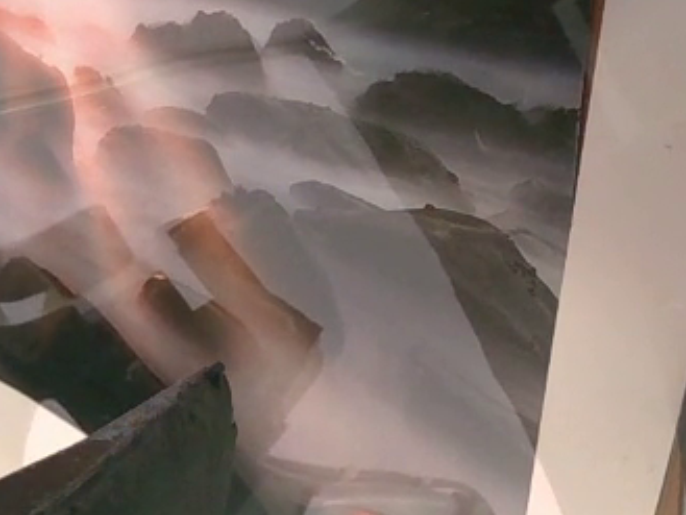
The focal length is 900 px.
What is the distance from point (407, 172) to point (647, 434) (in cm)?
6.5

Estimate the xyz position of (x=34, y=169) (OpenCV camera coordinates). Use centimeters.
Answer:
(-8.3, -2.4, 26.0)

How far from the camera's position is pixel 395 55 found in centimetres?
16.2

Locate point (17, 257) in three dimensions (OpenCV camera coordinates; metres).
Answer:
(-0.096, 0.000, 0.285)

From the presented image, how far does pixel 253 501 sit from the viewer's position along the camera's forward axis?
0.247 meters

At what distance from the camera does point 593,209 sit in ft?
0.475

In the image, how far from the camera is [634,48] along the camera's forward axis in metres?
0.131

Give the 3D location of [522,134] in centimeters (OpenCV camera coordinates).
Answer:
(3.0, -2.1, 14.9)

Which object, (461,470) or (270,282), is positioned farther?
(270,282)

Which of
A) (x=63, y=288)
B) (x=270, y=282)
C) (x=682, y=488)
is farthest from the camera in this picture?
(x=63, y=288)

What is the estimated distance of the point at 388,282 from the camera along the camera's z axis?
0.182 meters

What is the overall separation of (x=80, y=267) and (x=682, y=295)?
0.580 feet

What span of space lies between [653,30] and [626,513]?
89 mm

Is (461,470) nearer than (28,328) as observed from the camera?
Yes

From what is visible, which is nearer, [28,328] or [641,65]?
[641,65]

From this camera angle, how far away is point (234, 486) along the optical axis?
9.87 inches

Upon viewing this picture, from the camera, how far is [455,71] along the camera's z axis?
15.4 cm

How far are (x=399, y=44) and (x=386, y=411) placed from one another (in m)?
0.080

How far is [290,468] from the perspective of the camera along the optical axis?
0.753 ft

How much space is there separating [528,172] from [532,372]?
3.9cm

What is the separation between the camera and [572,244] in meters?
0.150

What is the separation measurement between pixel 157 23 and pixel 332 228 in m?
0.060

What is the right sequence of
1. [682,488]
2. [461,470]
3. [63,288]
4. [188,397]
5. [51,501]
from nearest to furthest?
[51,501]
[188,397]
[682,488]
[461,470]
[63,288]
